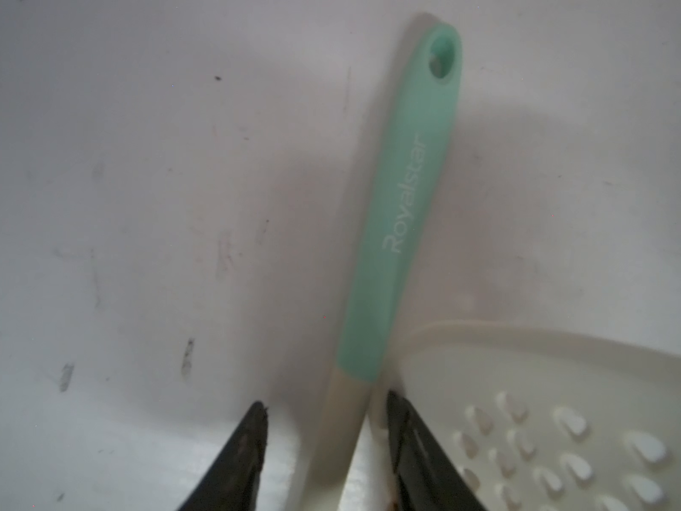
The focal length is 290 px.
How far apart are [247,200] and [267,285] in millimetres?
27

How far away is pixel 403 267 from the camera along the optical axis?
9.1 cm

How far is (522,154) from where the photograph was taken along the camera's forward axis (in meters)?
0.101

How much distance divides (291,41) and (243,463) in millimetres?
114

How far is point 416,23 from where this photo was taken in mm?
95

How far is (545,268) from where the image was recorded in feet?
0.339

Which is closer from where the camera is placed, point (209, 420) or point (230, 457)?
point (230, 457)

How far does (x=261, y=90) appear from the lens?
0.298ft

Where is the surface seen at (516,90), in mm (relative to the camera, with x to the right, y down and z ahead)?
(59, -53, 99)

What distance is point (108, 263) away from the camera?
88mm

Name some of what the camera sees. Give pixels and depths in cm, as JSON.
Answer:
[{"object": "skimmer", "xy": [402, 199], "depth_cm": 8.7}]

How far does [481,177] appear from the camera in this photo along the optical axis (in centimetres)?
10.0

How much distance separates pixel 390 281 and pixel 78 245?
0.099m

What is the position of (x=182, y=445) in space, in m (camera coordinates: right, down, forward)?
(-0.053, 0.059, 0.095)

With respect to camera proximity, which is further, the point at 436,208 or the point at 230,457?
the point at 436,208

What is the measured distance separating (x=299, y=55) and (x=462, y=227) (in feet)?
0.249

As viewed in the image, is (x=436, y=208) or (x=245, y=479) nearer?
(x=245, y=479)

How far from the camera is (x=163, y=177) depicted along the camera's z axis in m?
0.089
